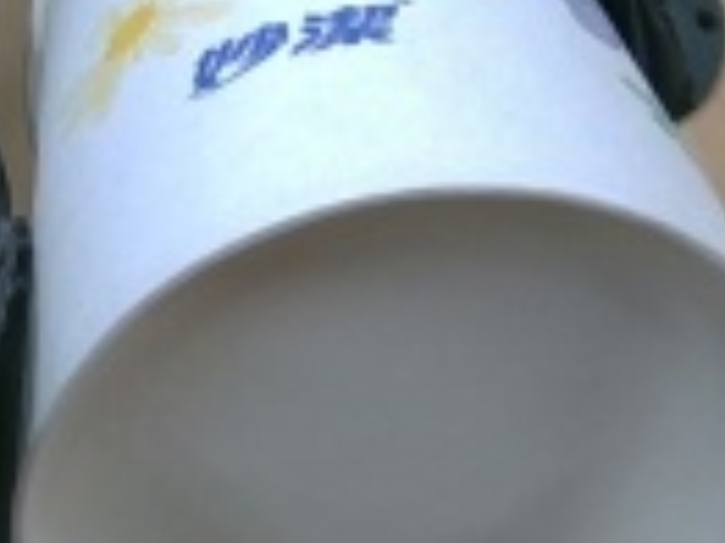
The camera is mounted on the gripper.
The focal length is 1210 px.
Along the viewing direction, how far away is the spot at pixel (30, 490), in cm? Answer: 7.4 centimeters from the camera.
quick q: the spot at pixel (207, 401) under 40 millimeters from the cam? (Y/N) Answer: N
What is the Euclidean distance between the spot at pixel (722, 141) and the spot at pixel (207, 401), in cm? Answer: approx 25.3 centimeters
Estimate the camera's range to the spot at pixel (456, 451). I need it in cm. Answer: Looks like 7.8 centimeters.
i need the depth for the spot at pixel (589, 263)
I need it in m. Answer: Depth: 0.073 meters.
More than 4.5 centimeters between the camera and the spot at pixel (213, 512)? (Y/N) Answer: Y
